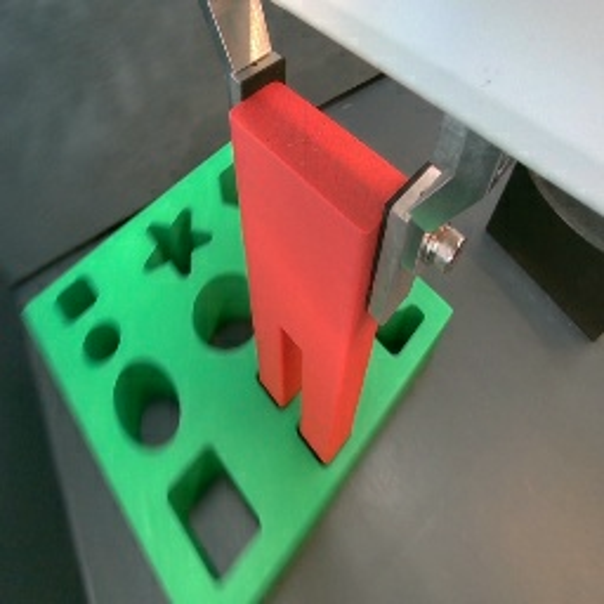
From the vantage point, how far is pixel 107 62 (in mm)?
348

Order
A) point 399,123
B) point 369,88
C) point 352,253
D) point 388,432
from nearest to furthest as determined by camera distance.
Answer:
1. point 352,253
2. point 388,432
3. point 399,123
4. point 369,88

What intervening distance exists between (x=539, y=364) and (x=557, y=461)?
61 millimetres

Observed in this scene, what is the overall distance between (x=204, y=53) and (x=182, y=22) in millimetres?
28

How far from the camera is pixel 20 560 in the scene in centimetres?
21.5

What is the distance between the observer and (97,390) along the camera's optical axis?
0.817 ft

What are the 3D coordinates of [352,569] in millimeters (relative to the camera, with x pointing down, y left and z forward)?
(134, -39, 248)

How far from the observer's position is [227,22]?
0.126 metres

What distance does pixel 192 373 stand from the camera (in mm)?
254

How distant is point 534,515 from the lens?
26.0 centimetres

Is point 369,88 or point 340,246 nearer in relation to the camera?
point 340,246

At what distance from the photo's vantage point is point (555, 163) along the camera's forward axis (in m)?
0.062

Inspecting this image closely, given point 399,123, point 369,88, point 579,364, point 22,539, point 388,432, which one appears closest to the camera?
point 22,539

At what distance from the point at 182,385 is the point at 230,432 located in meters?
0.042

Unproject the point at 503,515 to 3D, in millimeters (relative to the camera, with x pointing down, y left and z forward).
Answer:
(113, -149, 261)

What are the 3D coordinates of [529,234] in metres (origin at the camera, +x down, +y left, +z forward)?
(-0.048, -0.213, 0.331)

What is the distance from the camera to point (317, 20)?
0.275ft

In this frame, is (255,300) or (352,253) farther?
(255,300)

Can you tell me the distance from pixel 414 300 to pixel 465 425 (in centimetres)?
8.7

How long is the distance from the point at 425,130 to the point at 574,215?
0.168 meters

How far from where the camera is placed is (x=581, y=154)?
59 mm

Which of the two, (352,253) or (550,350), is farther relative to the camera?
(550,350)

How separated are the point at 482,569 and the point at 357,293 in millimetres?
212
